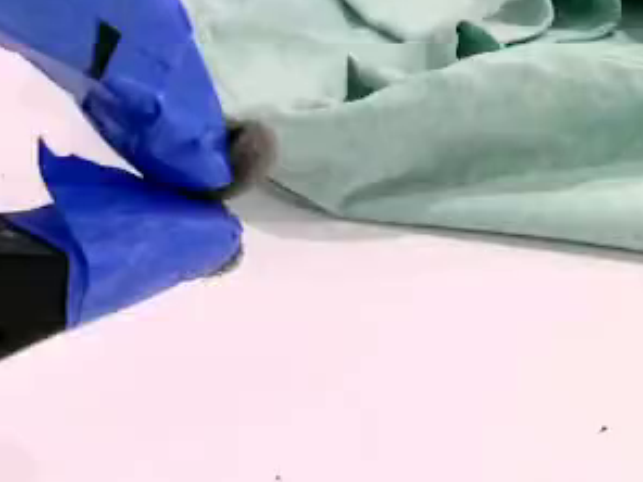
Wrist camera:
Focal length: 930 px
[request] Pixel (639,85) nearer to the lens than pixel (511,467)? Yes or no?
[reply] No.
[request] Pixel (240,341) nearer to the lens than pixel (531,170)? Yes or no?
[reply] Yes.
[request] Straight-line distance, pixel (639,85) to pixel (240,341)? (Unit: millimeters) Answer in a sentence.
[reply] A straight line from pixel (639,85) to pixel (240,341) would be 108 millimetres long.
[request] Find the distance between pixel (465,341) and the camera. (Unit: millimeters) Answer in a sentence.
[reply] Seen from the camera, pixel (465,341) lies at a depth of 184 millimetres.
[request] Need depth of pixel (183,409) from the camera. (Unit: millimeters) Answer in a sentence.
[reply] The distance from the camera to pixel (183,409) comes out to 172 millimetres.
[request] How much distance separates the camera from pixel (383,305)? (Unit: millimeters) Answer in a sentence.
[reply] From where the picture was taken, pixel (383,305) is about 196 millimetres away.
